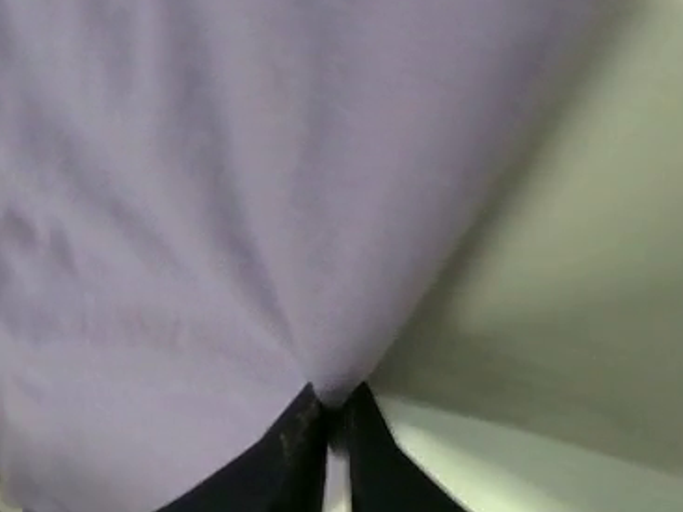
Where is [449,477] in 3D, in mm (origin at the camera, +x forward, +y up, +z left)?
(154, -48, -23)

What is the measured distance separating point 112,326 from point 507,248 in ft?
0.42

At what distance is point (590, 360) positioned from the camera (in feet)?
0.37

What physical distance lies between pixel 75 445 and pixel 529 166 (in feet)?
0.75

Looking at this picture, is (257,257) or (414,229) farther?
(257,257)

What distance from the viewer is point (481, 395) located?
133 mm

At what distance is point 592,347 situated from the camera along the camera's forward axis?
0.11 m

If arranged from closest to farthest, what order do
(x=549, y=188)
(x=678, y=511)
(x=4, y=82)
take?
1. (x=549, y=188)
2. (x=678, y=511)
3. (x=4, y=82)

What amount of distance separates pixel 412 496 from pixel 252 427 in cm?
10.5

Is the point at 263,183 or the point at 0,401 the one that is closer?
the point at 263,183

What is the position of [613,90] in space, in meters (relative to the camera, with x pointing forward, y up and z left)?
(0.087, 0.020, -0.032)

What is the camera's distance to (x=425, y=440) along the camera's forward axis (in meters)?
0.15

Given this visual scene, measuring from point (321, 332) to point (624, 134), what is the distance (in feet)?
0.25

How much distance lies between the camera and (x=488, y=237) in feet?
0.36

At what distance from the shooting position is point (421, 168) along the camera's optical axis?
0.364ft

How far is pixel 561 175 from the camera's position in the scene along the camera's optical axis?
9.7 centimetres

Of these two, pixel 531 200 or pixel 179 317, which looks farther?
pixel 179 317

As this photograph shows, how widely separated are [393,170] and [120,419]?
0.16 metres

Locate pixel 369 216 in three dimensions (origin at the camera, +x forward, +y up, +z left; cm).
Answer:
(12.3, 0.6, -0.5)

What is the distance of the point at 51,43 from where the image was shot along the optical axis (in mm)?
158

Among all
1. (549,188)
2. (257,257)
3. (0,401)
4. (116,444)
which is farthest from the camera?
(0,401)

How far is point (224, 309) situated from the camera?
0.542ft

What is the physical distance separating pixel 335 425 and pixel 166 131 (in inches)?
2.76
